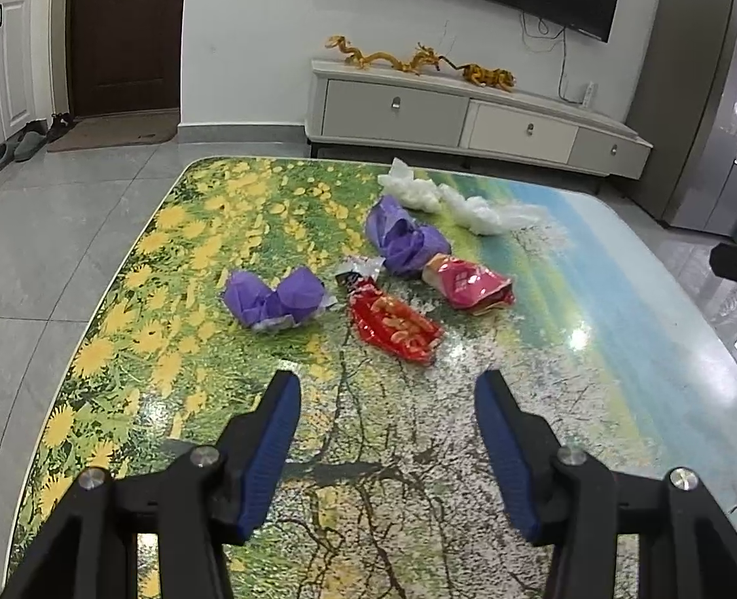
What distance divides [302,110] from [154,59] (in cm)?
114.0

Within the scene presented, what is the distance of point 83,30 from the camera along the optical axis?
1587mm

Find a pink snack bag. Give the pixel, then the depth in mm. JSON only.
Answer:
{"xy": [470, 284], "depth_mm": 291}

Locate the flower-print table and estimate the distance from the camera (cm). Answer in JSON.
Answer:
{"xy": [624, 343], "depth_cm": 29.6}

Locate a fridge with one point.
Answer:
(722, 94)

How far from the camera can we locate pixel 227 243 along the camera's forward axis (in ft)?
1.10

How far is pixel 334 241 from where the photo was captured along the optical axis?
35.4 cm

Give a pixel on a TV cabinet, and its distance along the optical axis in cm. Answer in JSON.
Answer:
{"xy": [480, 127], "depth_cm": 156.0}

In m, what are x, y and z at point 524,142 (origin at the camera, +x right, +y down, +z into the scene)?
(0.709, -0.710, 1.631)

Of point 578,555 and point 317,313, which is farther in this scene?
point 317,313

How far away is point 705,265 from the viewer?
4.944 ft

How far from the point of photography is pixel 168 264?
306 mm

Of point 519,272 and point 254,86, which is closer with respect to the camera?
point 519,272

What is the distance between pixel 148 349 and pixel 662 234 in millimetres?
2238

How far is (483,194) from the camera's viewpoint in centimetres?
47.4

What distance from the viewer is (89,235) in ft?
3.52

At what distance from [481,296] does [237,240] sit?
8.35 inches

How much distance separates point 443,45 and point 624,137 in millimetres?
1054

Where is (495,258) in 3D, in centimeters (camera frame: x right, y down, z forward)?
(12.0, -3.8, 36.7)

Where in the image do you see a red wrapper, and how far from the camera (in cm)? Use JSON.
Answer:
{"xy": [395, 326], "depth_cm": 26.3}

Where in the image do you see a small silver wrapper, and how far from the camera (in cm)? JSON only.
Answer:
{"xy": [359, 269], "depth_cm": 28.9}

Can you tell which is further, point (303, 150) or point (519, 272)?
point (303, 150)

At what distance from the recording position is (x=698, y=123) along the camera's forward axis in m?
1.38
